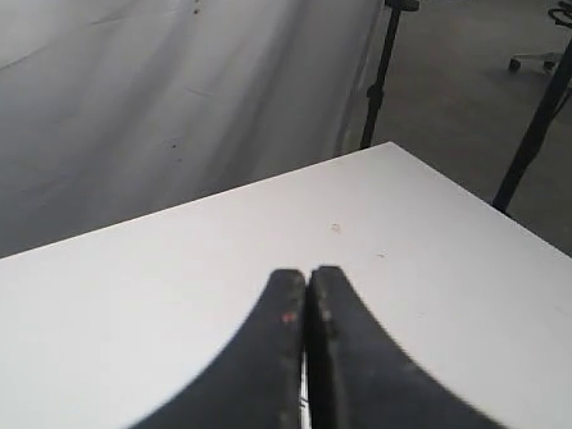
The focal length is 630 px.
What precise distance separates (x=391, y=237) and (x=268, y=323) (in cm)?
82.0

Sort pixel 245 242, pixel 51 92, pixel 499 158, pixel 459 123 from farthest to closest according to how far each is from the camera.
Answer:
pixel 459 123 > pixel 499 158 > pixel 51 92 > pixel 245 242

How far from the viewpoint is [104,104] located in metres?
1.124

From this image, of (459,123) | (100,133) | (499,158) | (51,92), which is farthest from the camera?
(459,123)

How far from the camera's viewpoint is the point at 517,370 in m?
0.725

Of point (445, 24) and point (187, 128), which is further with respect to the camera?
point (445, 24)

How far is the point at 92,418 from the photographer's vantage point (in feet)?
1.872

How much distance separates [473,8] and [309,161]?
13.488 ft

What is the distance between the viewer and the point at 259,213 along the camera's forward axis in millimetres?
893

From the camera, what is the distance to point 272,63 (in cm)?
135.4

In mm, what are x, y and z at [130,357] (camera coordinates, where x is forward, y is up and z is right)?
(636, -139, -152)

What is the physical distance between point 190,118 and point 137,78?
0.573ft

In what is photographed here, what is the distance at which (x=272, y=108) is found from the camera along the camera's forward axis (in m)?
1.472

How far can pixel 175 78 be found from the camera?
48.04 inches

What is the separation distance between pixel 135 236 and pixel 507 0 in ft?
17.464

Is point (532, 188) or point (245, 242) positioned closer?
point (245, 242)

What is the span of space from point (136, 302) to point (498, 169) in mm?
2546

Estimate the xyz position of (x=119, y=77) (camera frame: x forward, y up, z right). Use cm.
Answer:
(111.8, 24.4, -29.5)

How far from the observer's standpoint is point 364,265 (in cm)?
83.2

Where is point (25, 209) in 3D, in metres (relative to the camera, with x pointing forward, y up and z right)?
(1.107, 0.010, -0.448)

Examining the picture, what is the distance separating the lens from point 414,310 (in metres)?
0.777

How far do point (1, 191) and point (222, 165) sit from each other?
0.511 meters

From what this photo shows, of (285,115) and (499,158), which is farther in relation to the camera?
(499,158)
